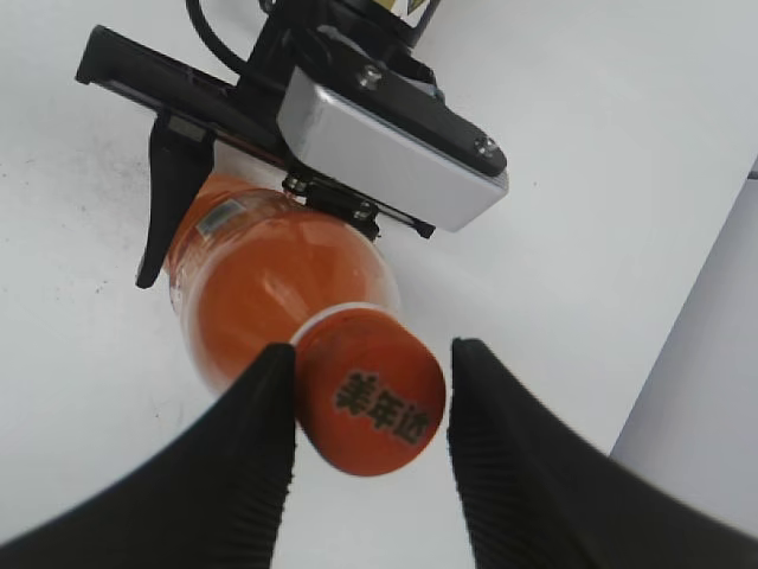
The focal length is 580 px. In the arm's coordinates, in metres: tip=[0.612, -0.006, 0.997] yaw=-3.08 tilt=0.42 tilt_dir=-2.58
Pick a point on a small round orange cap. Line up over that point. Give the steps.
Small round orange cap: at (368, 403)
Where the gripper would land: (376, 385)
Offset right in the image ≈ -0.008 m
Offset up in the image ≈ 0.003 m
Image right, in the arm's axes = (cos(yaw), sin(yaw)) = (cos(-3.08), sin(-3.08)) = (-0.998, -0.062)
Image up, in the arm's axes = (-sin(yaw), cos(yaw)) = (0.062, -0.998)
Move = offset right × image right + offset up × image up = -0.008 × (-0.998, -0.062) + 0.003 × (0.062, -0.998) = (0.008, -0.002) m
Goal = tip + move = (0.612, -0.006) + (0.008, -0.002) = (0.620, -0.008) m
Length of the move = √(0.008² + (-0.002)²) = 0.008 m
Lined up before the move (within 0.02 m)? 0.008 < 0.02, so yes
